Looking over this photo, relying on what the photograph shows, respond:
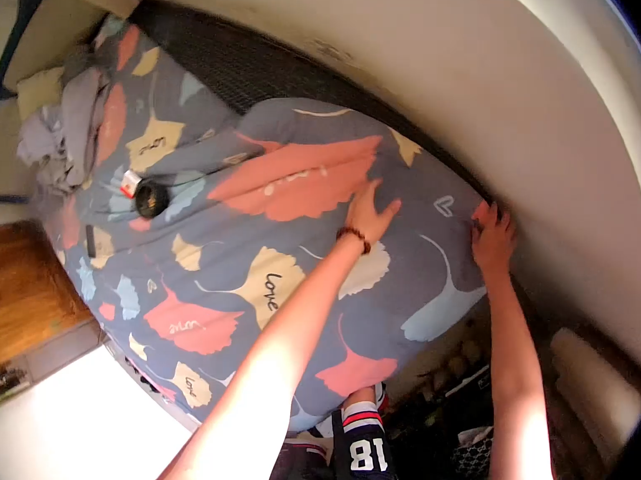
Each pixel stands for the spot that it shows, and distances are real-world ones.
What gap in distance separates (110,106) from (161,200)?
1.584 feet

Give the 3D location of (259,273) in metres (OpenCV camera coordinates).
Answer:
(-0.152, 0.084, 0.627)

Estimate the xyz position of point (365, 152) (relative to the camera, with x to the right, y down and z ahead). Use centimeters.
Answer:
(10.0, -19.0, 53.1)

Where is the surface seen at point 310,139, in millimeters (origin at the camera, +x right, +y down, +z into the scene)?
(-19, -216, 525)

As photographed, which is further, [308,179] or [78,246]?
[78,246]

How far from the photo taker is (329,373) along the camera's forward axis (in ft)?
2.050

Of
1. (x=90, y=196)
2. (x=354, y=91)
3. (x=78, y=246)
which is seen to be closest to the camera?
(x=354, y=91)

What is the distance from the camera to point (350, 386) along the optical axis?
24.06 inches

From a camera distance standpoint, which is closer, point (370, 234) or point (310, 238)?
point (370, 234)

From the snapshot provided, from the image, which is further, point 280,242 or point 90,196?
point 90,196

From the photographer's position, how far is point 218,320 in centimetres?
67.6

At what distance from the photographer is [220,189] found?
575 millimetres

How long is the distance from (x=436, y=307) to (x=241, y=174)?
1.819ft

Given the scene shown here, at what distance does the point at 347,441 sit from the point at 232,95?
0.941 m

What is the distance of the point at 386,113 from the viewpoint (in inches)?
21.77

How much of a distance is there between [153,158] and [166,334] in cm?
58.0

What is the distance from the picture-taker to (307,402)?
652 millimetres

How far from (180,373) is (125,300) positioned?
0.347 metres

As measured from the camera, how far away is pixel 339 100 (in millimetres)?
551

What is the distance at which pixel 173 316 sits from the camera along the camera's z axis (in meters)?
0.695

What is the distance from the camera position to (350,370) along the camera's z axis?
0.613 m

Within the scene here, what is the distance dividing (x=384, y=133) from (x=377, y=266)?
29.5 cm

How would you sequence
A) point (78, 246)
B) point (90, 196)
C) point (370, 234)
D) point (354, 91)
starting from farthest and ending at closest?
point (78, 246) > point (90, 196) > point (354, 91) > point (370, 234)
